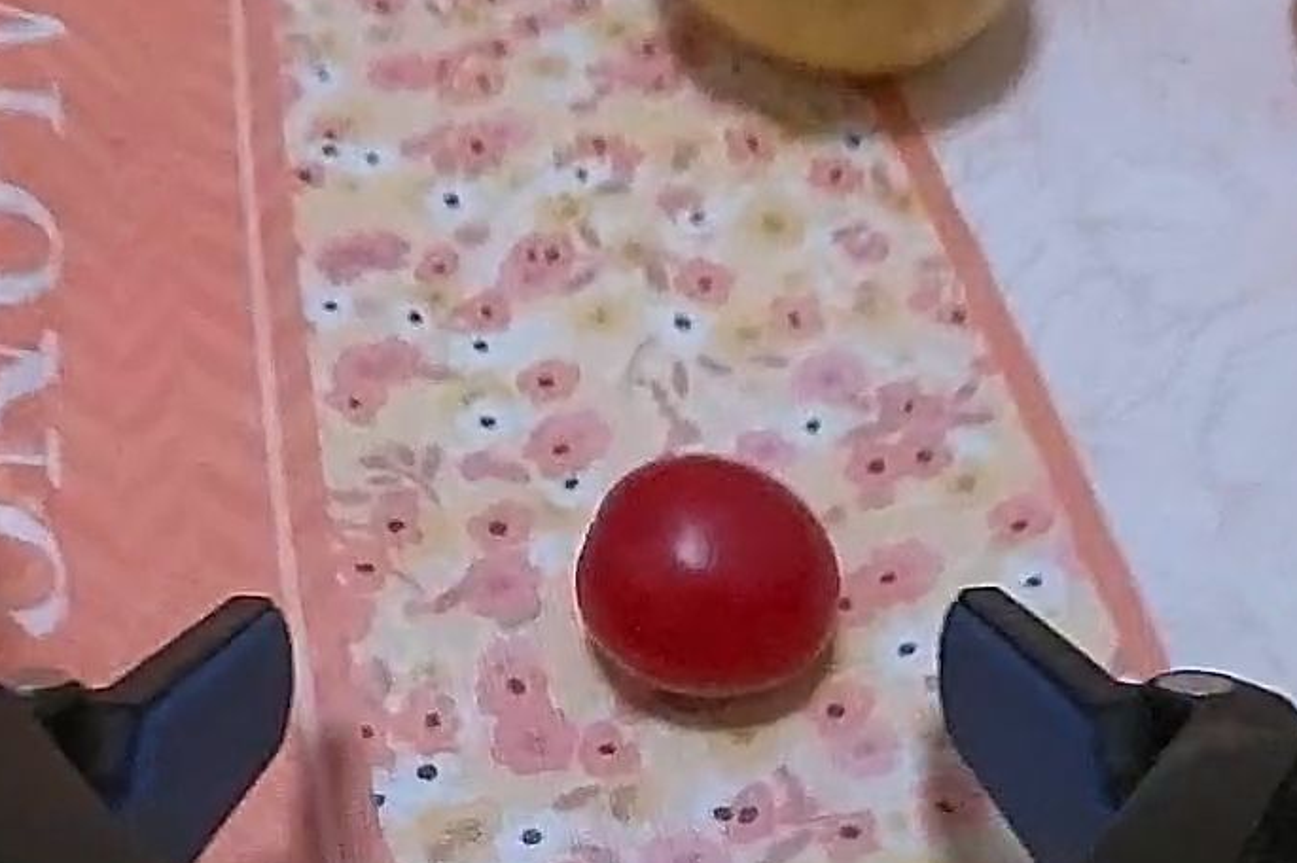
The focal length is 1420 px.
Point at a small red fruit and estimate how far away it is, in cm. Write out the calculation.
Pixel: (707, 574)
Opposite edges: (580, 552), (839, 617)
Span in pixels = √((839 − 580)² + (617 − 552)²) = 267 px
Physical span ≈ 3.5 cm
Distance = focal length × physical span ÷ span in pixels = 1420 × 3.5 ÷ 267 = 18.6 cm
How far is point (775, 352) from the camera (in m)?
0.220
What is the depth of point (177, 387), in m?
0.217
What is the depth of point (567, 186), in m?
0.240
